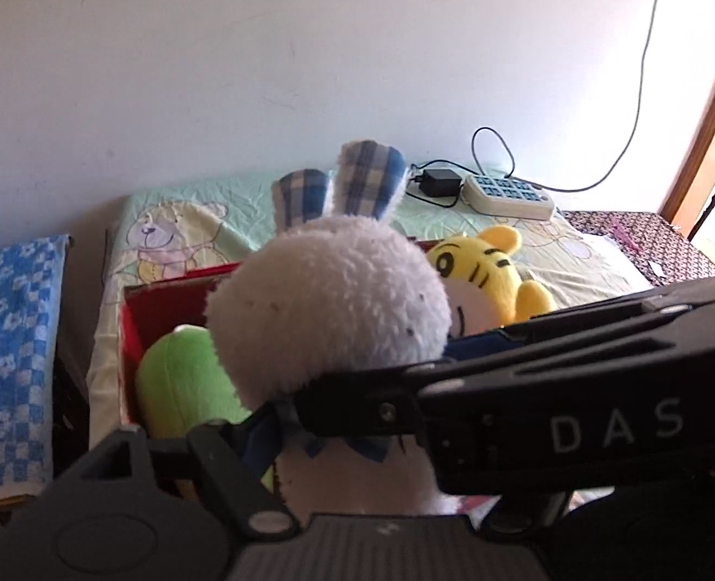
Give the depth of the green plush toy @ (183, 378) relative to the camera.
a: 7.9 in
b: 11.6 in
a
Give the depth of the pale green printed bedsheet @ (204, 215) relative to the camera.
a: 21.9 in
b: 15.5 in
a
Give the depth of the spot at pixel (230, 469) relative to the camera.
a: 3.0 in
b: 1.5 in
a
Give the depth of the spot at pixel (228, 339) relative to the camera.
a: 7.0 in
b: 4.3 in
b
